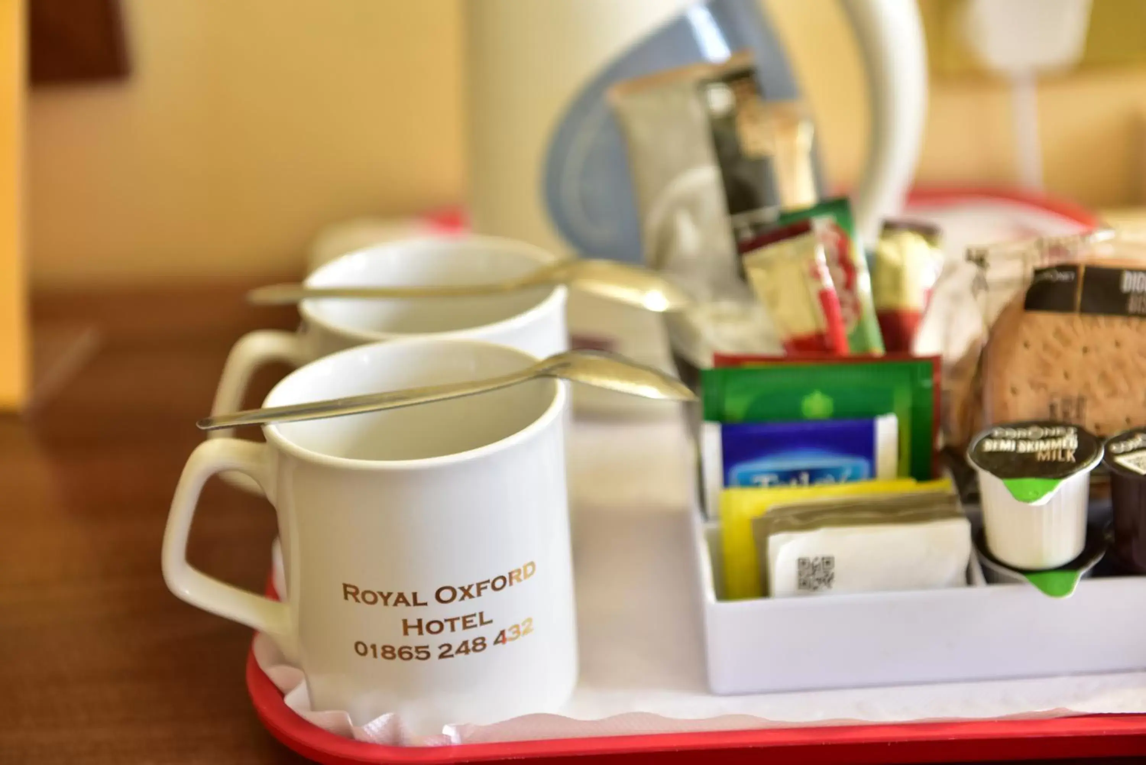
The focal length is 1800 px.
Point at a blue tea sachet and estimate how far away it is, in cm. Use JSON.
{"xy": [798, 453], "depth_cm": 52.9}
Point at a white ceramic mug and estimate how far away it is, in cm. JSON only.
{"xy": [410, 539], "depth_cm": 45.2}
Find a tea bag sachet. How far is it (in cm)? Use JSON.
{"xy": [777, 497], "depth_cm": 51.0}
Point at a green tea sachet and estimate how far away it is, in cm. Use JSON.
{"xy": [833, 398], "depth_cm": 52.9}
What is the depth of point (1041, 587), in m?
0.476
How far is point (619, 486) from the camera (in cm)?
61.2
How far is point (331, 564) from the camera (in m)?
0.461
